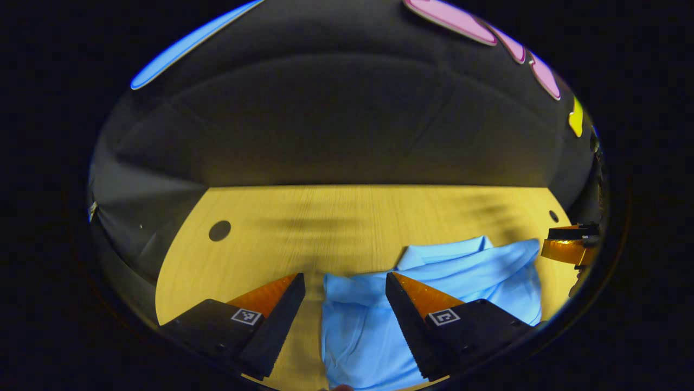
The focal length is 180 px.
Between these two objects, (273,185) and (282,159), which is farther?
(273,185)

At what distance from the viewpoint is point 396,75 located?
13.6 centimetres

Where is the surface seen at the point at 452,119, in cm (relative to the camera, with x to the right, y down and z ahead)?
(13.8, -12.2, 18.4)

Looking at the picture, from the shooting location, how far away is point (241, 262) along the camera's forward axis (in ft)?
0.73

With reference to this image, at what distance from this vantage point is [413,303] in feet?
0.29

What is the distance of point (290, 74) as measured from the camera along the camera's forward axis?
0.423 feet

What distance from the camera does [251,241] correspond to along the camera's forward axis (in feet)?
0.83

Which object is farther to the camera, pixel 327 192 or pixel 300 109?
pixel 327 192

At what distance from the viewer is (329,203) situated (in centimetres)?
32.6

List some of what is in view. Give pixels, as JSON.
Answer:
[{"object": "blue shirt", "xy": [428, 282]}]

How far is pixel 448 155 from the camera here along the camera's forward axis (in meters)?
0.25

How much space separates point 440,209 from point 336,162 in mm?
219

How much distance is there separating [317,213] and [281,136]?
0.16 metres

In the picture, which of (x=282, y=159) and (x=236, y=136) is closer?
(x=236, y=136)

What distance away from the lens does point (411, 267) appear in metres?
0.21

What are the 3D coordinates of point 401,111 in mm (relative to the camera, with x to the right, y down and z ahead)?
(61, -120, 181)

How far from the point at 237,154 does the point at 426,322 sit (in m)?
0.32

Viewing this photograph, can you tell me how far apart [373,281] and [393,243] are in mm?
81
